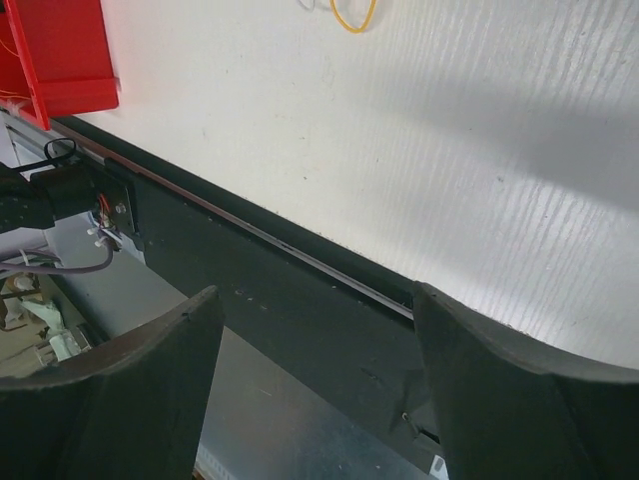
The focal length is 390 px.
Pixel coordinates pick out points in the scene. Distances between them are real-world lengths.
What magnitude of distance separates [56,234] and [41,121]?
0.44 meters

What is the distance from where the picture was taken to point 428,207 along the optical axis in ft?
0.76

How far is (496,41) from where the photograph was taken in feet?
0.59

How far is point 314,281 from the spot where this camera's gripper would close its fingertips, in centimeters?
16.9

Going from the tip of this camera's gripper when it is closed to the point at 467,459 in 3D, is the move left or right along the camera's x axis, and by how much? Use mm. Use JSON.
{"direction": "right", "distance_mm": 38}

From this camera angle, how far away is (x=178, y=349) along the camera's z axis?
102 millimetres

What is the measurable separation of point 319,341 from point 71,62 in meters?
0.34

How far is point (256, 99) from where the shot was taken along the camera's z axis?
0.29 meters

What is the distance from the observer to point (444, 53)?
19.5 centimetres

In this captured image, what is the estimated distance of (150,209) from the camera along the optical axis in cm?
44.6

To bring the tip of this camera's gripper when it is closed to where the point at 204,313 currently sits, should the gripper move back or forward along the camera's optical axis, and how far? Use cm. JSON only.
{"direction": "back", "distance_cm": 2.6}

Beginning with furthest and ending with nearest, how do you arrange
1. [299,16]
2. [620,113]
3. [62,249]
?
[62,249]
[299,16]
[620,113]

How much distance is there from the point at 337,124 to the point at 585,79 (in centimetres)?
13.4

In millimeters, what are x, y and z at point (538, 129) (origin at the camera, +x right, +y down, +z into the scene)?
(103, -55, 182)

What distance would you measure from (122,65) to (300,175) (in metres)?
0.24

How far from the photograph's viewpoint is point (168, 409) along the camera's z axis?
0.312ft

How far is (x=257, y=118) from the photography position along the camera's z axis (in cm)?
29.3

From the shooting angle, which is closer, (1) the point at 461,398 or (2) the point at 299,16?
(1) the point at 461,398

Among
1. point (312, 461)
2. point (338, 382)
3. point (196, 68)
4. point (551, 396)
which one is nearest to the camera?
point (551, 396)

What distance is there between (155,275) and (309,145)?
33.1cm

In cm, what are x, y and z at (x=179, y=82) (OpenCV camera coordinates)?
(-12.2, -14.1, 33.5)

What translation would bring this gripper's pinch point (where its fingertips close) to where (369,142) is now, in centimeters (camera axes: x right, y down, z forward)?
(3.2, -8.1, 9.2)

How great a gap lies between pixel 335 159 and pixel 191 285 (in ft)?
0.88

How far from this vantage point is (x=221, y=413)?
21.51 inches

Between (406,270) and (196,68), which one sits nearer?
(406,270)

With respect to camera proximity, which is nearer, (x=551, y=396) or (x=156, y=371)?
(x=551, y=396)

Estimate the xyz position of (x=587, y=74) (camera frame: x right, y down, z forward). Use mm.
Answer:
(113, -72, 163)
